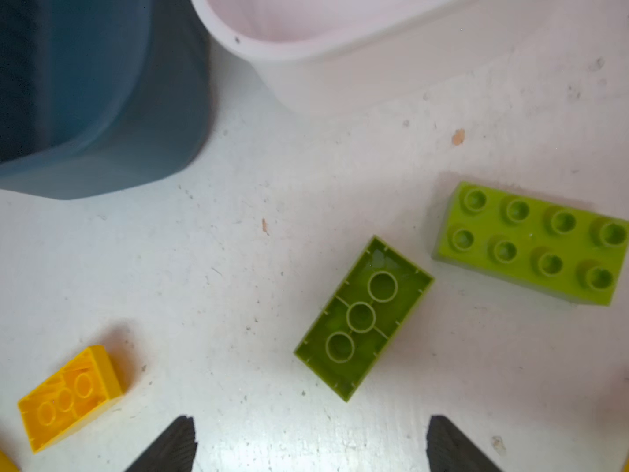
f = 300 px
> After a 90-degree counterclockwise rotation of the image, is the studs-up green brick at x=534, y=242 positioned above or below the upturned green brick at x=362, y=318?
above
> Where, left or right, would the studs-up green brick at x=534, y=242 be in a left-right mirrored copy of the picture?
left
